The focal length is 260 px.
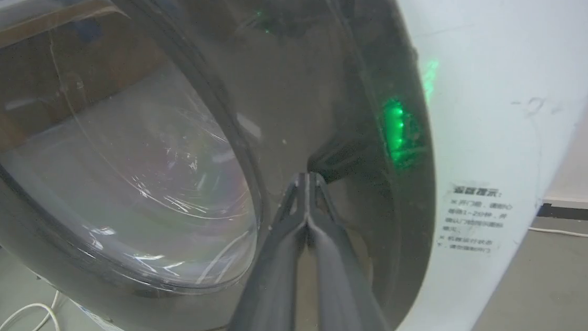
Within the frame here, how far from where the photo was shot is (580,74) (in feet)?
0.294

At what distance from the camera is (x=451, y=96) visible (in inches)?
4.15

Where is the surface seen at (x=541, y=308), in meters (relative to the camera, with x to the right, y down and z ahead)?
(0.535, 0.308, 0.511)

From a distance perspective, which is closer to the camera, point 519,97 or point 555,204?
point 519,97

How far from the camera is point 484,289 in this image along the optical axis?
6.29 inches

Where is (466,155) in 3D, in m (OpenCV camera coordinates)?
(0.080, -0.005, 0.117)

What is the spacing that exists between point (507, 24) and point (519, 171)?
0.217 feet

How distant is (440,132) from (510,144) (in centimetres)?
3.1

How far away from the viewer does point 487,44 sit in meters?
0.093

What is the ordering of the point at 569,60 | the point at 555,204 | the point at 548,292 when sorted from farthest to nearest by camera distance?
the point at 555,204, the point at 548,292, the point at 569,60

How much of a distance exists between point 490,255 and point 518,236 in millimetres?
19

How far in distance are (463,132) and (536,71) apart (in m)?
0.034

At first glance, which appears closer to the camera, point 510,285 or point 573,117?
point 573,117

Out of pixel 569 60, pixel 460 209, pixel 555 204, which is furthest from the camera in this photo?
pixel 555 204

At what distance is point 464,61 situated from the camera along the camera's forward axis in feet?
0.321

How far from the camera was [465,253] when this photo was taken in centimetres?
14.7

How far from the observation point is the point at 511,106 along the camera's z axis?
0.101 m

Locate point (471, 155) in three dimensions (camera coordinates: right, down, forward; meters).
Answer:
(0.083, -0.005, 0.116)

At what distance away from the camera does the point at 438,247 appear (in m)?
0.149

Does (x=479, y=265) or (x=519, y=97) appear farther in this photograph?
(x=479, y=265)

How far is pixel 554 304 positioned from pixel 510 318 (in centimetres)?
11.6

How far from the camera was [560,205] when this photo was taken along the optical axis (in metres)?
0.671

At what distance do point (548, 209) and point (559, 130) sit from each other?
0.857m
